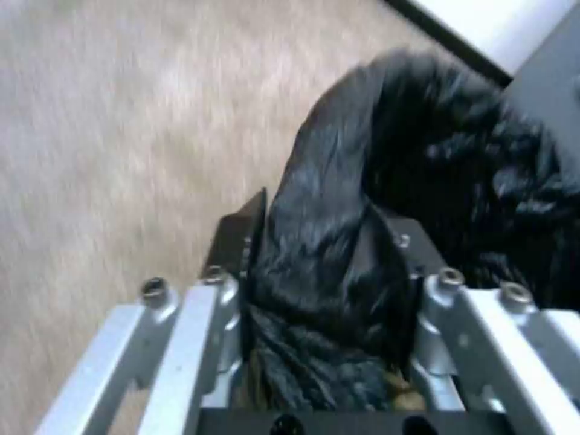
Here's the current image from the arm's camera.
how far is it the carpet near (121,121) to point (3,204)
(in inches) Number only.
6
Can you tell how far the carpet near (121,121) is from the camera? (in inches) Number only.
16
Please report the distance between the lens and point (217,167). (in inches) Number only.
17
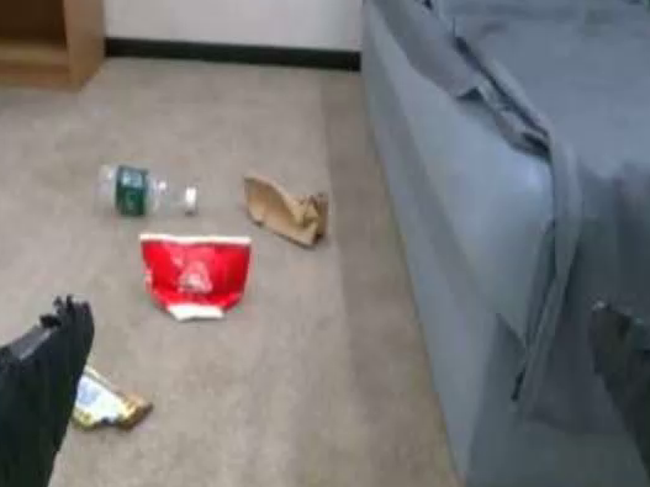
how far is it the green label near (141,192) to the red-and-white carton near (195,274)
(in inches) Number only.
11
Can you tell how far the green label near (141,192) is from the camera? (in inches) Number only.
43
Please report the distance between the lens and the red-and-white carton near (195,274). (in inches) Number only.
35
